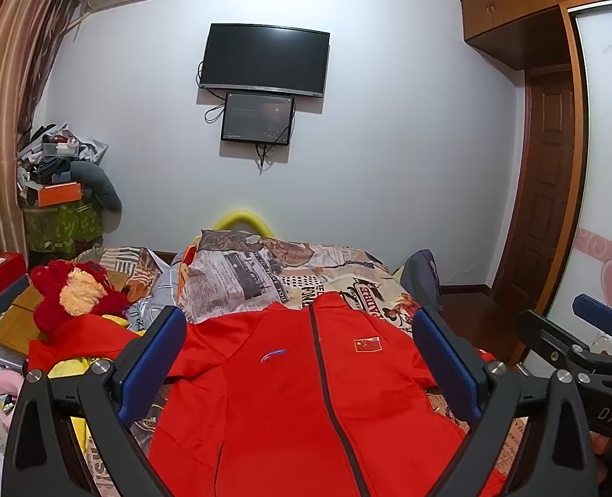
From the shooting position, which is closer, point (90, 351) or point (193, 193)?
point (90, 351)

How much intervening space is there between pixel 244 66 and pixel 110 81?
0.96m

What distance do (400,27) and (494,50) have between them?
0.85 metres

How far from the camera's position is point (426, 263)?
1.75 metres

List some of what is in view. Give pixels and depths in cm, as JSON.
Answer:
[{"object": "red zip-front jacket", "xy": [294, 409], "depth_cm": 40.0}]

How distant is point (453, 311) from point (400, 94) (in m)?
1.57

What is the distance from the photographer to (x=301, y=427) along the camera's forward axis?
0.36 meters

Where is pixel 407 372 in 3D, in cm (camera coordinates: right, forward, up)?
(20.8, 50.1, -25.7)

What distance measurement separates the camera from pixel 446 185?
1.79m

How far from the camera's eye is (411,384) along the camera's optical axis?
0.47 m

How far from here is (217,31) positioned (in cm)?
119.9

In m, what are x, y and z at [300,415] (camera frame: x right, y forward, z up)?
(-0.007, 0.384, -0.268)

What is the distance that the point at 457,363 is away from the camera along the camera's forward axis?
0.261ft

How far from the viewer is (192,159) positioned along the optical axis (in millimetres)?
1528

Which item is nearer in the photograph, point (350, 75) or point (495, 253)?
point (350, 75)

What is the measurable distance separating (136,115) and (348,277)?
1.61 m

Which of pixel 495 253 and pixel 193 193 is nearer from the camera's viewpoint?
pixel 193 193

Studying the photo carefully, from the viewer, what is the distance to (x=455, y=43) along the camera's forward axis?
55.96 inches
